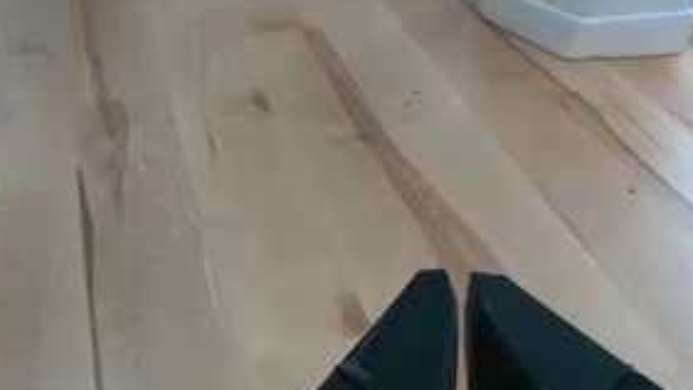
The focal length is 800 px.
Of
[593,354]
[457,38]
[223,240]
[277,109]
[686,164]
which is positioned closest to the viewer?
[593,354]

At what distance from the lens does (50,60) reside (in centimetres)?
41.0

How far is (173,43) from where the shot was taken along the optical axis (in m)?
0.42

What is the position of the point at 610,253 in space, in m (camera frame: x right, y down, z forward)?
(0.097, 0.021, 0.289)

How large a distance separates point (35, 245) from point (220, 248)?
0.219ft

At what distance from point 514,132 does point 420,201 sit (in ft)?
0.22

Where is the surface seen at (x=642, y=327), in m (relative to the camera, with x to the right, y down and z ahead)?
(0.098, 0.043, 0.259)

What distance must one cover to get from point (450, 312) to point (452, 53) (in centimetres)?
33.9

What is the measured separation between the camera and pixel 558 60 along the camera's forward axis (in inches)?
16.16

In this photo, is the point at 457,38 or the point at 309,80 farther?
the point at 457,38

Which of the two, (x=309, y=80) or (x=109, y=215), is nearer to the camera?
(x=109, y=215)

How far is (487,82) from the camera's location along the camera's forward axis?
39.1 centimetres

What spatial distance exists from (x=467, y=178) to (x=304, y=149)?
7.1 centimetres

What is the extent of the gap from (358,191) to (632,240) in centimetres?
10.7

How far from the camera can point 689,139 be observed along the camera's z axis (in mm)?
350

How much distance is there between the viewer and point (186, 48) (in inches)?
16.54

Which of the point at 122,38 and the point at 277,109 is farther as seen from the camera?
the point at 122,38

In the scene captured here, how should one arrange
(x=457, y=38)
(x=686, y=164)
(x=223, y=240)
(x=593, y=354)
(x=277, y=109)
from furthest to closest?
(x=457, y=38), (x=277, y=109), (x=686, y=164), (x=223, y=240), (x=593, y=354)

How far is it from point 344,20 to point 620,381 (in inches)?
15.39

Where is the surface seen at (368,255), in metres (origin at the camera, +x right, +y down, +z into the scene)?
(0.009, 0.022, 0.291)

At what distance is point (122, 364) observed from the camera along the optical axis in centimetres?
25.2

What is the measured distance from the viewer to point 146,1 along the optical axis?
468mm

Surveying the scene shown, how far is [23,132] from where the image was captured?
35.8cm
